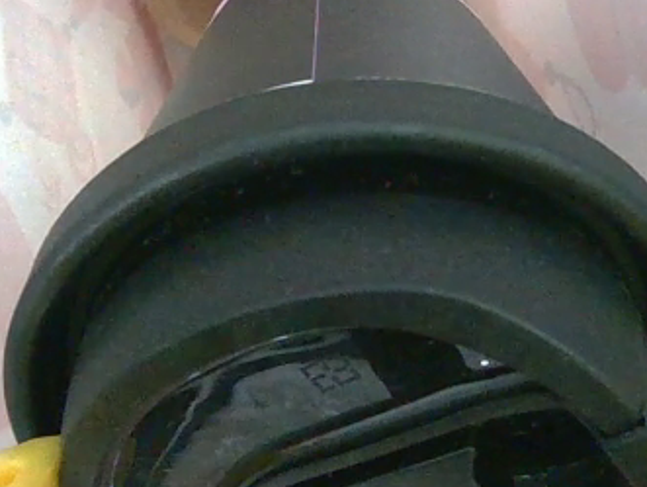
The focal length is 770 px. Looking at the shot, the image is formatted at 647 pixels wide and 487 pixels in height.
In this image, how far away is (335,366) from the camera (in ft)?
0.244

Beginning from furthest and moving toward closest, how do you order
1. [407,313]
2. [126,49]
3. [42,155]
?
[126,49]
[42,155]
[407,313]

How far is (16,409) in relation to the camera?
3.71 inches

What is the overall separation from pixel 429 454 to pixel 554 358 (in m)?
0.019

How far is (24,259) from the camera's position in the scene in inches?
6.65

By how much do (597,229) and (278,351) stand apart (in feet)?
0.121

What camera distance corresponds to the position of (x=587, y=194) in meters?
0.077

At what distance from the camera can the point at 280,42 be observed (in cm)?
10.6

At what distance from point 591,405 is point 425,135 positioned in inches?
1.20

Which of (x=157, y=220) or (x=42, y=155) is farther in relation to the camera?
(x=42, y=155)

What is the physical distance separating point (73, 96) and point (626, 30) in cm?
14.6

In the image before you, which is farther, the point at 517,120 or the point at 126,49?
the point at 126,49

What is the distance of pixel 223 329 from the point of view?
70 mm

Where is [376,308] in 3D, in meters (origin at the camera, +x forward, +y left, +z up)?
(0.068, -0.005, -0.006)

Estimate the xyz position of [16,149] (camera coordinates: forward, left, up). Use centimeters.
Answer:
(17.6, 7.0, 2.2)

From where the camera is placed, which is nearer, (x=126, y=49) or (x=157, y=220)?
(x=157, y=220)

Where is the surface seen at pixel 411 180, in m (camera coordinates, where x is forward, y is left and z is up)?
(0.076, -0.009, 0.006)

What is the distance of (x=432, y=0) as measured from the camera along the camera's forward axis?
12.4cm

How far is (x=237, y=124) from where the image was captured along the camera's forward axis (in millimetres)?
76

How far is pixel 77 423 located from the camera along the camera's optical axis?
0.077m

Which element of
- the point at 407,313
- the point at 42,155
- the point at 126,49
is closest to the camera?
the point at 407,313

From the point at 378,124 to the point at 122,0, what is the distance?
0.210 meters

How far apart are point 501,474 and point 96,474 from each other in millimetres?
42
